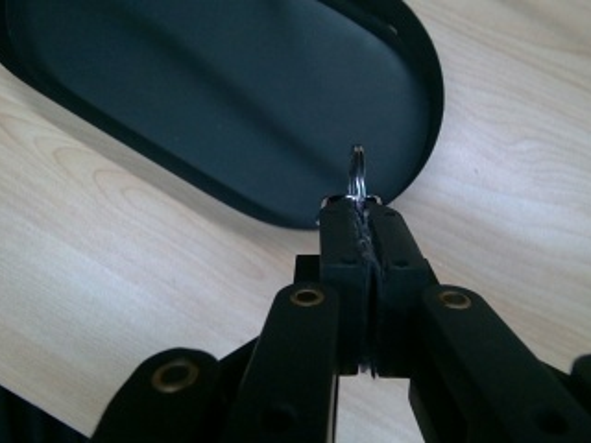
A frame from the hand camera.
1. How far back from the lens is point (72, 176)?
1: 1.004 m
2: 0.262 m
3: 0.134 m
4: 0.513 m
2: 0.262 m
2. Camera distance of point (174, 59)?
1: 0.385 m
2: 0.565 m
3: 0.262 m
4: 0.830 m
3: 0.262 m
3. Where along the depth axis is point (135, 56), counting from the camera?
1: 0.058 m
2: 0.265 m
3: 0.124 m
2: 0.265 m
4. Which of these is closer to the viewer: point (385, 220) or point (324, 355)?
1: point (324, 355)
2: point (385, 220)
1: point (324, 355)
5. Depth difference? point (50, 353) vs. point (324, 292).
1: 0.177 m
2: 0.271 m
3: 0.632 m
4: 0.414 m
1: 0.177 m
